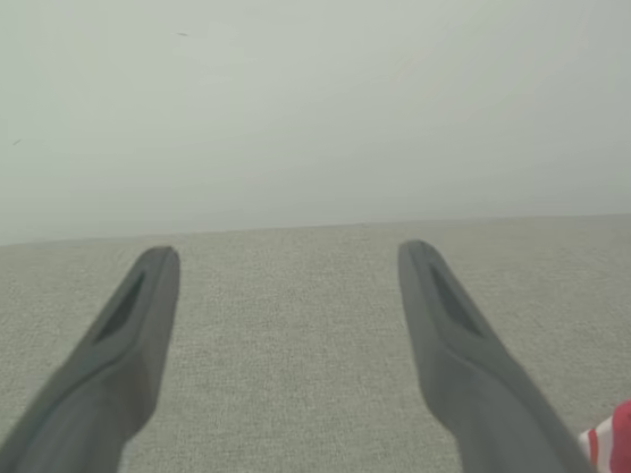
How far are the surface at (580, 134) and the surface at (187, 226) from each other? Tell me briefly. approx 20.7 in
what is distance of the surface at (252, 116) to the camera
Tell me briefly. 26.3 in or so.
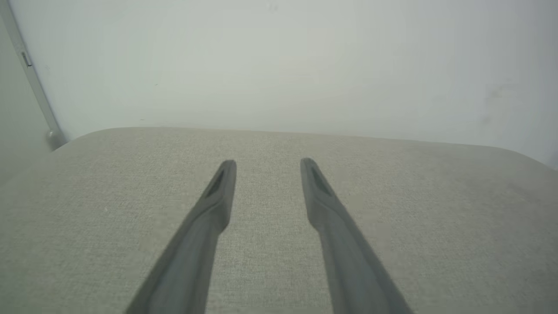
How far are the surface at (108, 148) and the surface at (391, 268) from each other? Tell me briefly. approx 18.0 in
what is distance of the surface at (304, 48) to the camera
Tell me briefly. 22.5 in or so.
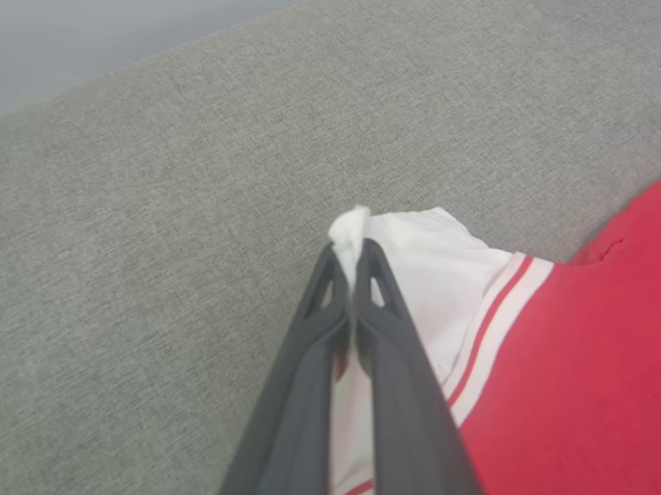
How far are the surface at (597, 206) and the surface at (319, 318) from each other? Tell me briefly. approx 8.2 in
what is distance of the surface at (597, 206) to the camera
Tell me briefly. 8.6 in or so.
